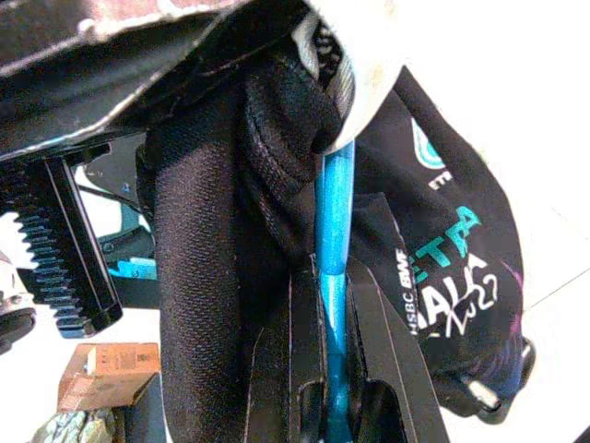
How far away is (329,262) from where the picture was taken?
88 millimetres

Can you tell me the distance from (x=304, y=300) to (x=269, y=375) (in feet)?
0.058

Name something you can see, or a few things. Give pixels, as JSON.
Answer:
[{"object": "black shirt", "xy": [432, 278]}]

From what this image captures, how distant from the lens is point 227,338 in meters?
0.078

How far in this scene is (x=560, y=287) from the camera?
0.708 meters

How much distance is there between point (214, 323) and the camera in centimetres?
7.6

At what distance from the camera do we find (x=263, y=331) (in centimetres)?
7.8

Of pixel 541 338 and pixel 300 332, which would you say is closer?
pixel 300 332

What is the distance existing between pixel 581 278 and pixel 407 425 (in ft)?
2.695

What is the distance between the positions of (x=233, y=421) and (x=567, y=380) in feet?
2.696

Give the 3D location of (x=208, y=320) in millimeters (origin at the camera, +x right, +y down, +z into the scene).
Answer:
(-17, 21, 76)

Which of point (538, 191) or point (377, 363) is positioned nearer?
point (377, 363)

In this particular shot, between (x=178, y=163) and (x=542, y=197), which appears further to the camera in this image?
(x=542, y=197)

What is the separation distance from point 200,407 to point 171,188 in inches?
1.76

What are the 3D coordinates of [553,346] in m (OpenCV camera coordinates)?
(0.493, 0.247, 0.695)

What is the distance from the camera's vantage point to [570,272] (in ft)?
2.319

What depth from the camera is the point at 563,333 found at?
0.689 m

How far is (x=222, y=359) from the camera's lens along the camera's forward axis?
7.6 cm
